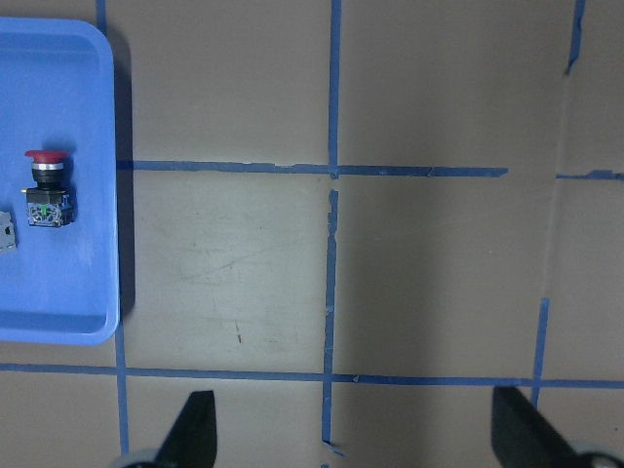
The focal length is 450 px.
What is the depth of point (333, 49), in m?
0.461
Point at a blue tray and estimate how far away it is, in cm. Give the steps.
Pixel: (59, 278)
Endpoints: (59, 19), (59, 342)
Span in pixels = 342 - 19 = 323 px
Physical span ≈ 33.6 cm
Distance from the camera = focal length · physical span / span in pixels = 450 · 33.6 / 323 = 46.8 cm
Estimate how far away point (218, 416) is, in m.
0.534
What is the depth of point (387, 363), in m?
0.518
